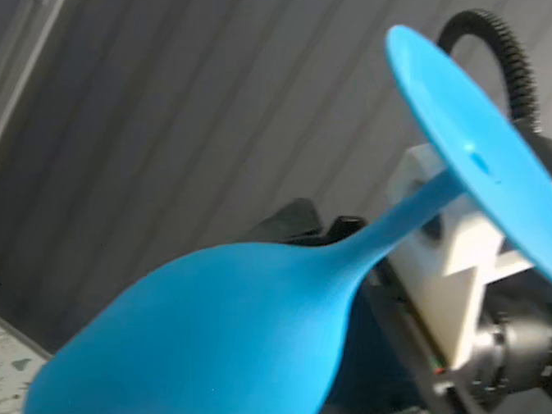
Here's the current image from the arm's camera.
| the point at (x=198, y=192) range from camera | 78.2 cm |
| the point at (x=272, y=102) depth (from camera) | 74.2 cm |
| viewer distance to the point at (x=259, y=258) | 16.9 cm |
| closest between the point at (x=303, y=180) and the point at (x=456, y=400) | the point at (x=456, y=400) |
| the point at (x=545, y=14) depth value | 68.1 cm |
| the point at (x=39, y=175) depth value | 80.6 cm |
